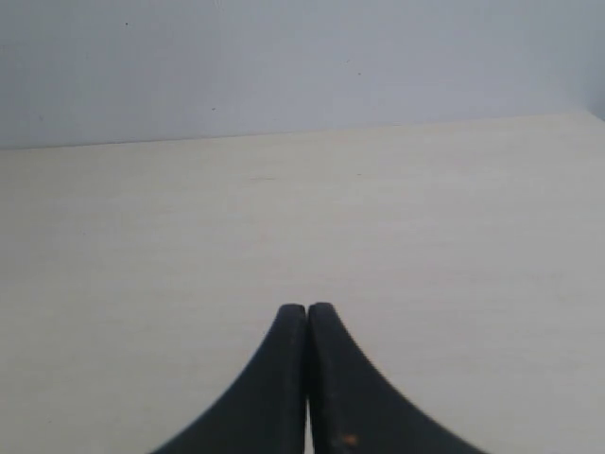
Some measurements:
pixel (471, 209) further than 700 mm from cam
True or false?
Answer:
false
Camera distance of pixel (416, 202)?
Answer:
approximately 502 mm
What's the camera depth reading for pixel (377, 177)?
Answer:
approximately 556 mm
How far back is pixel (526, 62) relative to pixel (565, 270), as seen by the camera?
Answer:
approximately 233 mm
